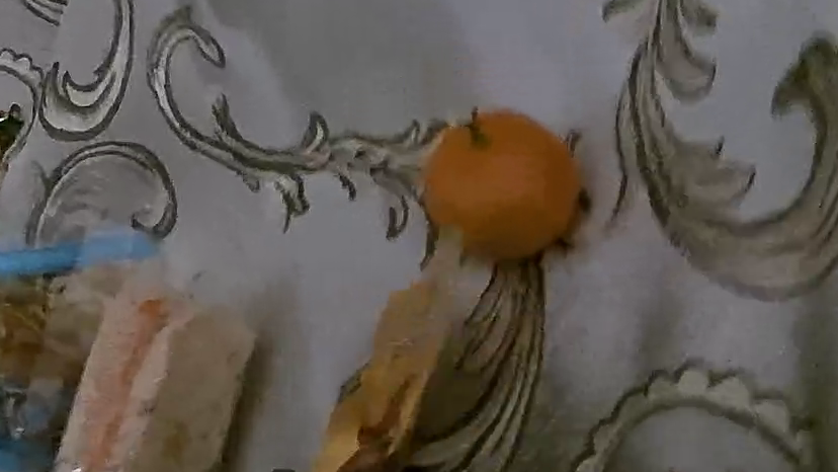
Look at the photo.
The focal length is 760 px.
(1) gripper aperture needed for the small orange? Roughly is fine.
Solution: 37 millimeters
